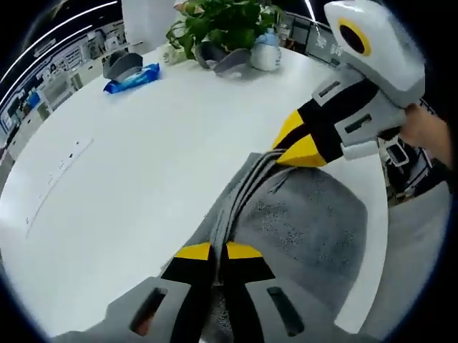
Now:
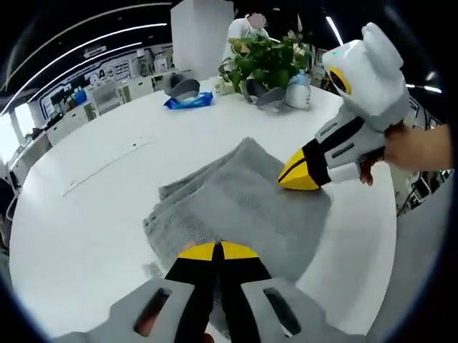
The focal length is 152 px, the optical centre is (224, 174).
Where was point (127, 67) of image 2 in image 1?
[79, 53]
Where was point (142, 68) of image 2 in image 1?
[92, 51]
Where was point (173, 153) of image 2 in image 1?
[111, 161]
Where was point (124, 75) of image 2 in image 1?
[76, 62]
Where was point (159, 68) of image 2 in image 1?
[110, 47]
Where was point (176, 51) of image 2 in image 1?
[127, 25]
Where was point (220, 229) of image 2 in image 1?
hidden
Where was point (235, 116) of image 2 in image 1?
[188, 89]
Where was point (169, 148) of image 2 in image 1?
[106, 155]
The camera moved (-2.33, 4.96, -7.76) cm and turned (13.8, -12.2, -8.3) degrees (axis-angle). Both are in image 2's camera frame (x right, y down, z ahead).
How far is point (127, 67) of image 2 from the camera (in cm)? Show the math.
Match in image 1: (79, 53)
Lens distortion: too large to triangulate
Depth: about 376.6 cm
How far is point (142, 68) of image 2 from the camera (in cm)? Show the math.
Match in image 1: (92, 51)
Lens distortion: too large to triangulate
Depth: about 218.8 cm
